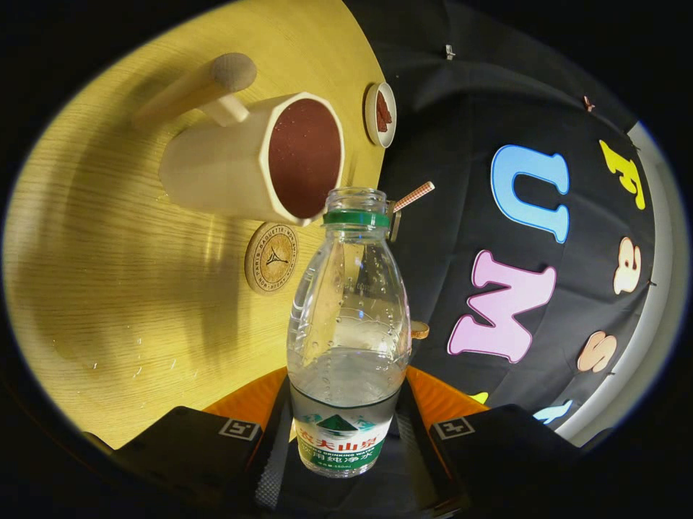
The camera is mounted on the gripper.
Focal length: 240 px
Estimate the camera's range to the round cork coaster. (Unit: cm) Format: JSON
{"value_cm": 25.2}

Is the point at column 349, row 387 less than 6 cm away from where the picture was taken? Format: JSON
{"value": false}

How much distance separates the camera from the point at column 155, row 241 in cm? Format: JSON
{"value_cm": 12.4}

